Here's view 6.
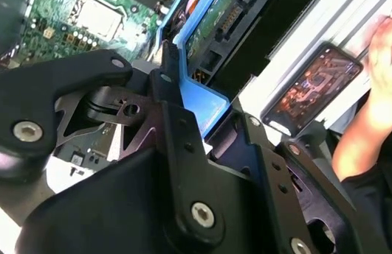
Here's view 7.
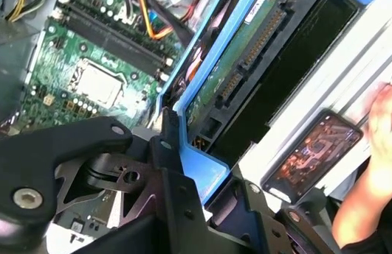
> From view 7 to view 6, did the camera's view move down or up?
down
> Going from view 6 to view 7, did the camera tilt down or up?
up
